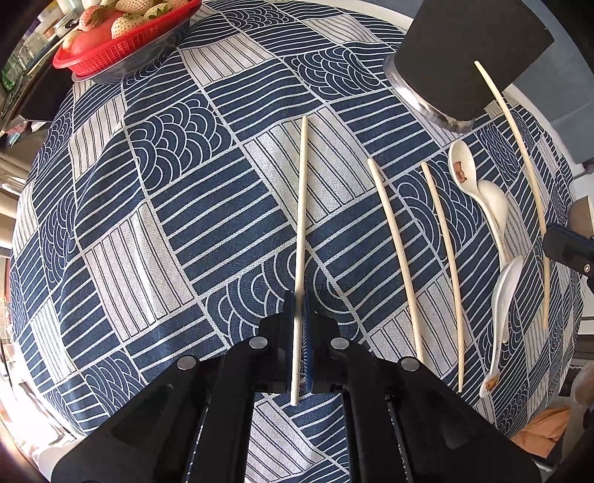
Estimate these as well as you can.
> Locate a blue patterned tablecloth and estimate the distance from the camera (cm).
(x=178, y=207), 13 cm
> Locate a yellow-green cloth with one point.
yellow-green cloth not visible
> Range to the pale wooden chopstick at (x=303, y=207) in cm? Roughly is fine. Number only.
14
